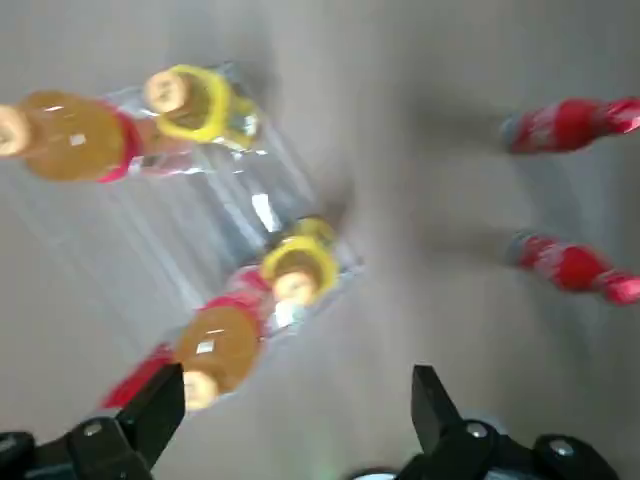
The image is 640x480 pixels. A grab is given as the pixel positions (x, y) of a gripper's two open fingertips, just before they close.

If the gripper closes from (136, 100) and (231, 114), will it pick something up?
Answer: Yes

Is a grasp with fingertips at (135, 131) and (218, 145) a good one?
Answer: No

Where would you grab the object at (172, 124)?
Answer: [[188, 149], [191, 47]]

